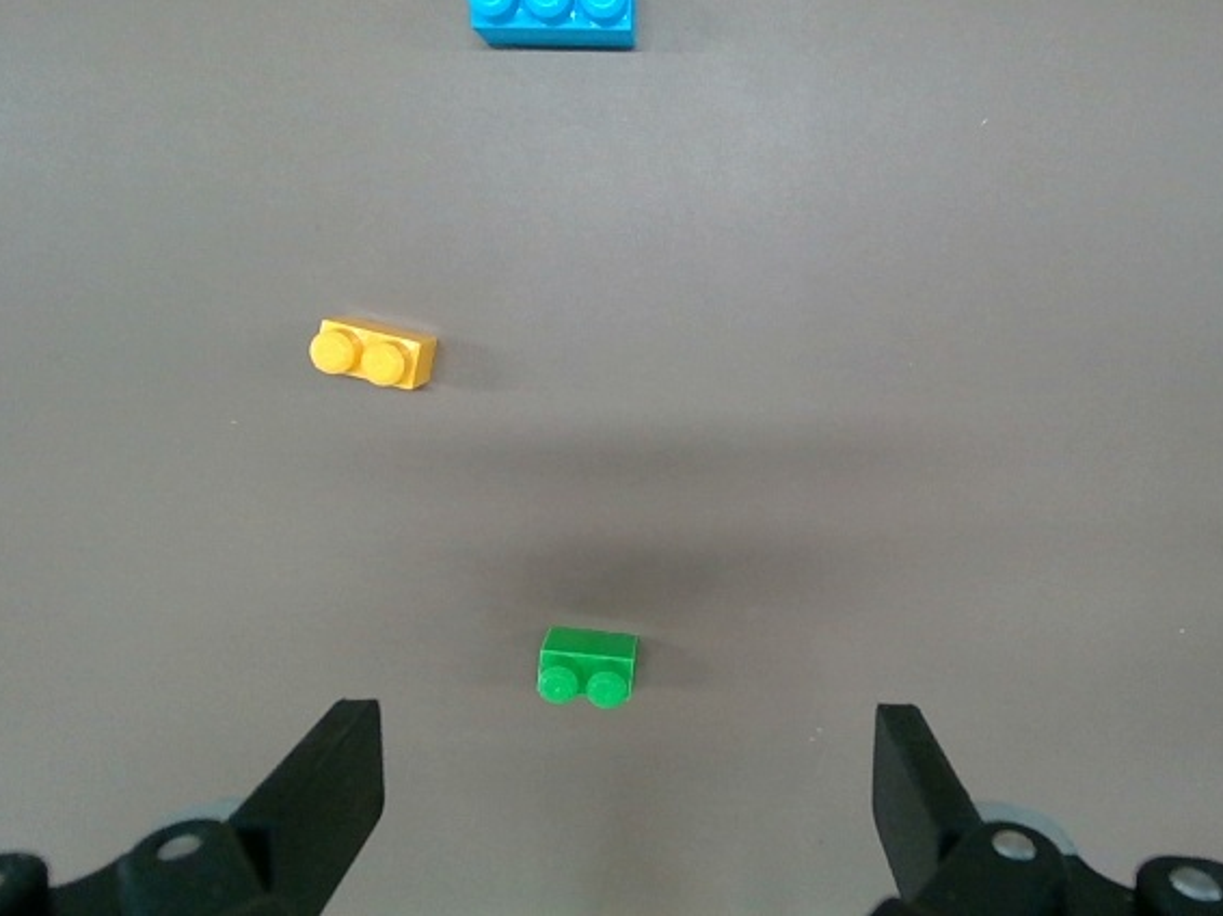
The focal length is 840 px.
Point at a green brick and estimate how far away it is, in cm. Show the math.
Location: (586, 662)
Edge pixels: (538, 662), (635, 671)
Span in pixels = √((635 - 538)² + (671 - 662)²) = 97 px
Real span ≈ 6.4 cm
Depth = focal length · real span / span in pixels = 840 · 6.4 / 97 = 55.4 cm
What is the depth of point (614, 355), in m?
0.558
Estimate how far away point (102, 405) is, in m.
0.561
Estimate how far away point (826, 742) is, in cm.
61.1
